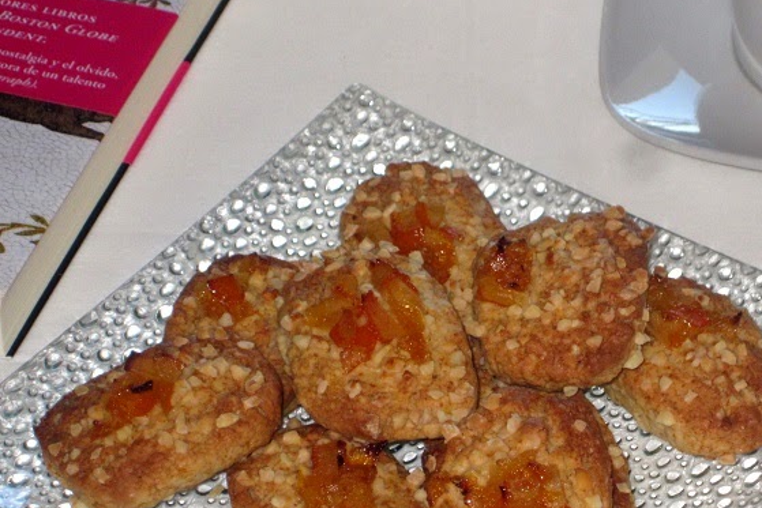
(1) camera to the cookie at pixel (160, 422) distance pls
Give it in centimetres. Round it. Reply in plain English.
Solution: The cookie at pixel (160, 422) is at a depth of 53 cm.
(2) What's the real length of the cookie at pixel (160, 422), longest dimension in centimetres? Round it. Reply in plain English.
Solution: The length of the cookie at pixel (160, 422) is about 6 cm.
